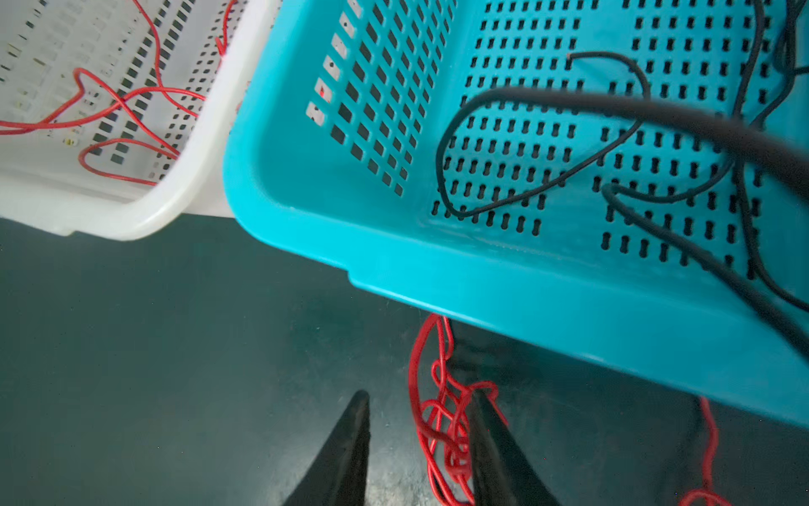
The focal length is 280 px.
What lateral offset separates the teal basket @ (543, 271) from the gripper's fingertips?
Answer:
3.1 cm right.
